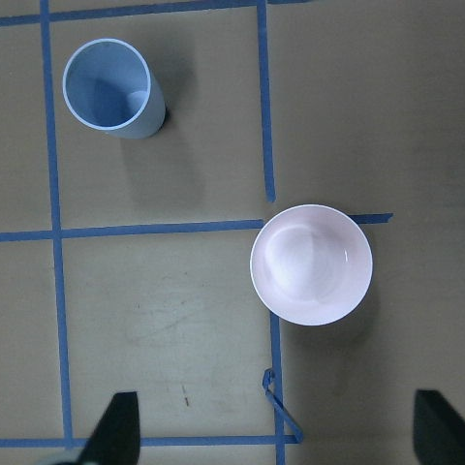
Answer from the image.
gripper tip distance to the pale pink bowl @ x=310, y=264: 32.9 centimetres.
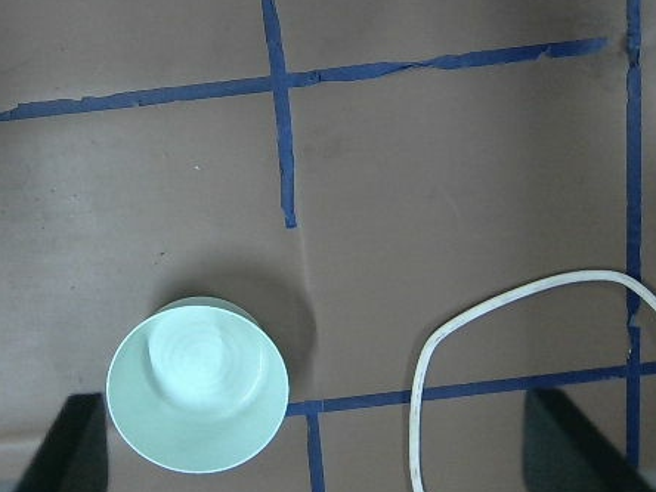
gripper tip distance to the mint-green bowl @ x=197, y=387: 35.4 centimetres.
